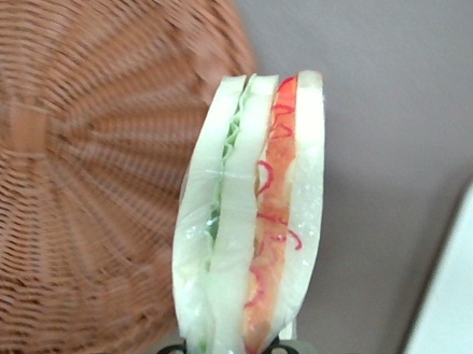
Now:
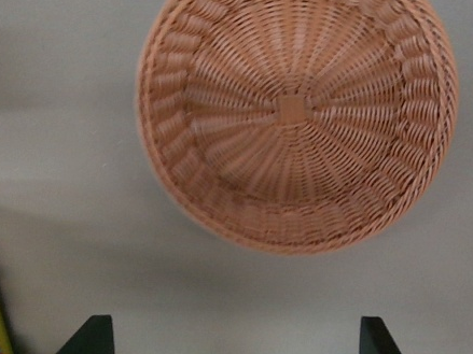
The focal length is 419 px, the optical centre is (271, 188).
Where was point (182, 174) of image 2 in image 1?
out of view
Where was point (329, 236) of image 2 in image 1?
[29, 349]
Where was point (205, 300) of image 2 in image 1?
out of view
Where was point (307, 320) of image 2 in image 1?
out of view
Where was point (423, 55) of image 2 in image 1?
hidden
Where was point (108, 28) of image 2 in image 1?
out of view
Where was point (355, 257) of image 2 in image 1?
out of view
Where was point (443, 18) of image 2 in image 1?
[287, 65]
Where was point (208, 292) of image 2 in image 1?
out of view
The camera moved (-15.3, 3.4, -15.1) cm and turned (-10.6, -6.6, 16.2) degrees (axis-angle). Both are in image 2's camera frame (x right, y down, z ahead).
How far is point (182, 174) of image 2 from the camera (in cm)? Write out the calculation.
In image 1: out of view, so can't triangulate
Estimated depth ≈ 42.7 cm
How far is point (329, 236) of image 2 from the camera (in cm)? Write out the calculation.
In image 1: (29, 349)
Lens distortion: small
With the camera's turn undone = (29, 349) rotated by (10.6, 6.6, -16.2) degrees = (139, 307)
Parallax in x = 139 − 329 = -190 px
Pixels from centre = 139 − 271 = -132 px
Depth = (focal length × move right − pixels from centre × move ahead) / parallax = (419 × (-15.3) − (-132) × (-15.1)) / (-190) = (-6410.7 − 1993.2) / (-190) = -8403.9 / (-190) = 44.2 cm
